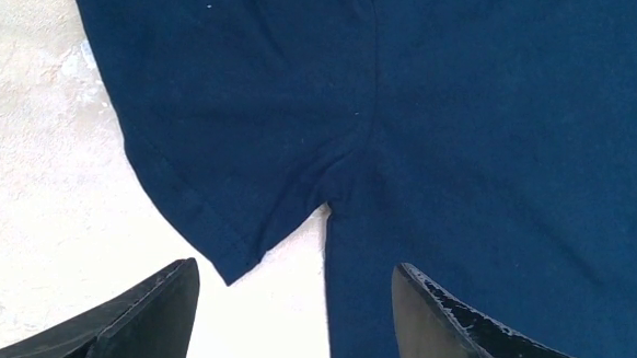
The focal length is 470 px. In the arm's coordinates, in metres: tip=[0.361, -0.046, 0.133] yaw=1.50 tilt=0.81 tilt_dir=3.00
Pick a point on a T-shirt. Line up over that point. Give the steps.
T-shirt: at (497, 87)
Going straight down, the gripper lands at: (288, 229)
Gap right in the image ≈ 0.118 m
Gap up in the image ≈ 0.082 m
Image right, in the arm's axes = (cos(yaw), sin(yaw)) = (cos(1.50), sin(1.50)) = (0.071, 0.997)
Image up, in the arm's axes = (-sin(yaw), cos(yaw)) = (-0.997, 0.071)
Move = gap right × image right + gap up × image up = 0.118 × (0.071, 0.997) + 0.082 × (-0.997, 0.071) = (-0.073, 0.123) m
Target = tip + move = (0.361, -0.046) + (-0.073, 0.123) = (0.288, 0.077) m
Length of the move = √((-0.073)² + 0.123²) = 0.143 m
Lined up to begin with (within 0.02 m)? 0.143 ≥ 0.02, so no
